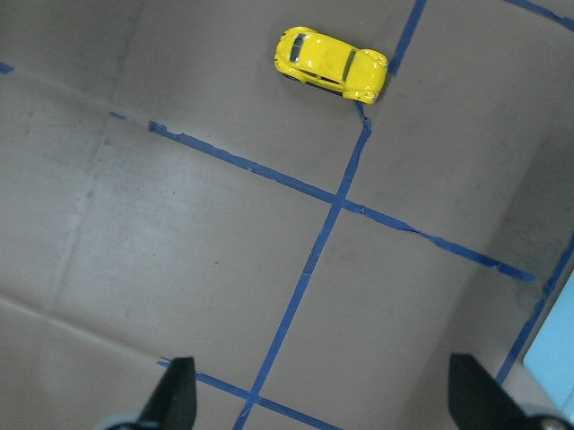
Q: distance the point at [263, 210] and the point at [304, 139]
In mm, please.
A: It comes to 85 millimeters.
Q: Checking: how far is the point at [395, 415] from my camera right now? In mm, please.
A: About 463 millimeters from the camera.
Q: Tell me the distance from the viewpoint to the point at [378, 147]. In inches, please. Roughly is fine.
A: 17 inches, roughly.
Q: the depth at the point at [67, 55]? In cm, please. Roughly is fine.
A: 42 centimeters.
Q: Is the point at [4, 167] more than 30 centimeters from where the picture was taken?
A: yep
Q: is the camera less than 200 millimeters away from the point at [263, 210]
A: nope
